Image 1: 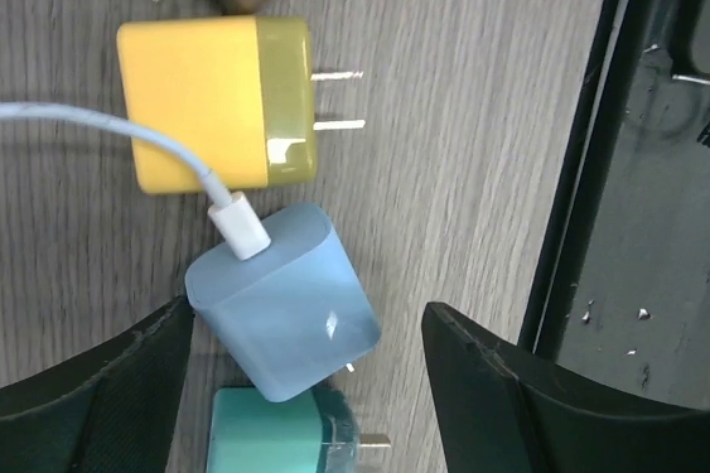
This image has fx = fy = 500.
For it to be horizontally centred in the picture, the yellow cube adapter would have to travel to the right.
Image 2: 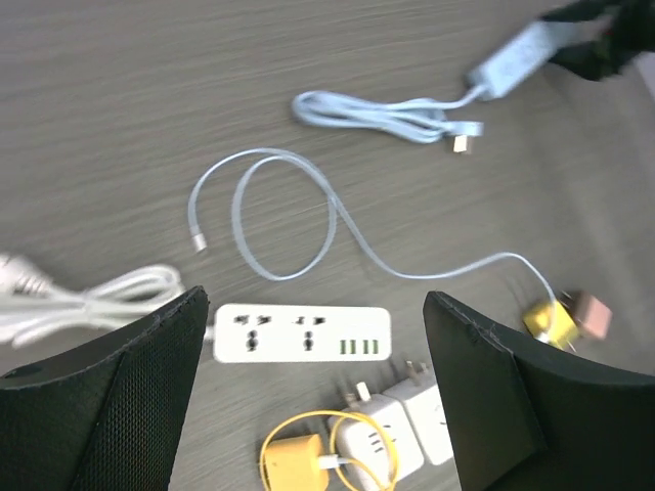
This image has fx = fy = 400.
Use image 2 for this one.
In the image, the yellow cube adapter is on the right.
